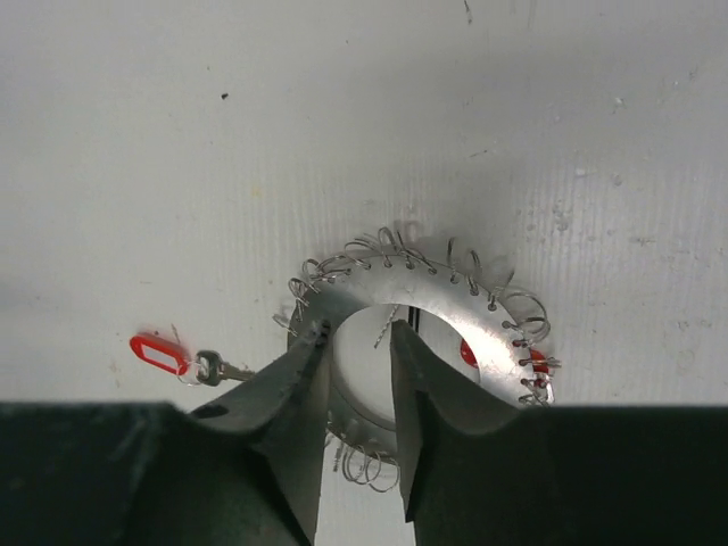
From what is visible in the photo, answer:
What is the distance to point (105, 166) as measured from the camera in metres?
0.294

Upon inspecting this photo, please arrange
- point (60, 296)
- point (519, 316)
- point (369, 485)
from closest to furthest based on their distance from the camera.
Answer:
point (519, 316) → point (369, 485) → point (60, 296)

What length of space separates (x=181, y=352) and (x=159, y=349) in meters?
0.014

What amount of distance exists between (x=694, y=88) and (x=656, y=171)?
0.037 m

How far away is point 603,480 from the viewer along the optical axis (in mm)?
31

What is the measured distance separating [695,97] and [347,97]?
164 mm

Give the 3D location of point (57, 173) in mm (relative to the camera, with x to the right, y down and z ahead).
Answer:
(-216, -72, 307)

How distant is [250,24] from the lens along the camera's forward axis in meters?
0.246

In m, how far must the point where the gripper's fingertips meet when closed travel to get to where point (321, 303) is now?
0.121

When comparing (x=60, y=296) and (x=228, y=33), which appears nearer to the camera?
(x=228, y=33)

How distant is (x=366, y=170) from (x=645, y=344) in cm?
17.1

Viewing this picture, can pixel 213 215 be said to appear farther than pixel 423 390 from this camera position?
Yes

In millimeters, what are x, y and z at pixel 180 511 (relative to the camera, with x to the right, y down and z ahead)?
(-16, 21, 39)

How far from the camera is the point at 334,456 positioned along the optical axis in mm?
289

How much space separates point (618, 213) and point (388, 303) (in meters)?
0.127

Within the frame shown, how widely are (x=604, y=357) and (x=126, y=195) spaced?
0.307 meters

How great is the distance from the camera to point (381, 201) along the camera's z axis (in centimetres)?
24.6

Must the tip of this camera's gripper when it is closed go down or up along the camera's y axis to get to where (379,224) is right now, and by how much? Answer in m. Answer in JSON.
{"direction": "up", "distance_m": 0.047}

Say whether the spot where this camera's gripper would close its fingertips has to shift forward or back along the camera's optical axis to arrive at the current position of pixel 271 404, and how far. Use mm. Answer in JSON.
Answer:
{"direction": "back", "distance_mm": 71}

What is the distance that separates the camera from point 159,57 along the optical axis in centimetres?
26.6

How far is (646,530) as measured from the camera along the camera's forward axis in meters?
0.029

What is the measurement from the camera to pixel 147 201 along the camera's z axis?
0.290 meters

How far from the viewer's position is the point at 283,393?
85 mm

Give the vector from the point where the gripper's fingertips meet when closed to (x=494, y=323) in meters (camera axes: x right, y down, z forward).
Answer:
(0.071, 0.008, 0.092)

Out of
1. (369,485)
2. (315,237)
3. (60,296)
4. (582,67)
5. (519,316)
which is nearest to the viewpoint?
(582,67)

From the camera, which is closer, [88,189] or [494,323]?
[494,323]

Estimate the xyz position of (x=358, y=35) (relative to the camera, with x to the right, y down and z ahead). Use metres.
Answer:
(-0.004, -0.126, 0.231)
